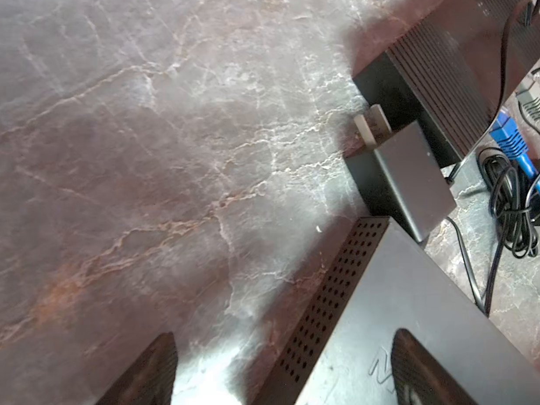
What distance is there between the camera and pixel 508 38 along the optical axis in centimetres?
17.2

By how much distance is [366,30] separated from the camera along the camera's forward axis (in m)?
0.170

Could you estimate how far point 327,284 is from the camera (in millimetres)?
144

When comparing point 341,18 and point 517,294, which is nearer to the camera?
point 341,18

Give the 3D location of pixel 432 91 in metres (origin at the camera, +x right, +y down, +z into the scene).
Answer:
(0.084, -0.054, 0.146)

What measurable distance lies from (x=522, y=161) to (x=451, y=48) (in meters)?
0.086

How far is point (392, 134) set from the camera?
0.462 feet

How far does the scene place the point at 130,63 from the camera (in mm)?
124

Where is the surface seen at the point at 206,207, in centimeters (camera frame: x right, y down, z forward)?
(-2.7, 0.2, 13.1)

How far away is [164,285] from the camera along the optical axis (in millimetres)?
124

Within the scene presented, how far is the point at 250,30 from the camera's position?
14.3 centimetres

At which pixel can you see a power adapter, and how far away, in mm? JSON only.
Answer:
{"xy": [408, 182], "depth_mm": 138}

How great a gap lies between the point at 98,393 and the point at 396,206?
139mm

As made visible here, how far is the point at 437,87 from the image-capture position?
147 millimetres

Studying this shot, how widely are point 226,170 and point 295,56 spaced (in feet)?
0.227

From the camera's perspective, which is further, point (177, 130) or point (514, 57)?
point (514, 57)

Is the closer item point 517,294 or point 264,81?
point 264,81

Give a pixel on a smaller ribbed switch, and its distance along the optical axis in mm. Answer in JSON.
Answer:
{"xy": [454, 59], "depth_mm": 155}

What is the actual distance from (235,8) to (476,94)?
0.452 feet
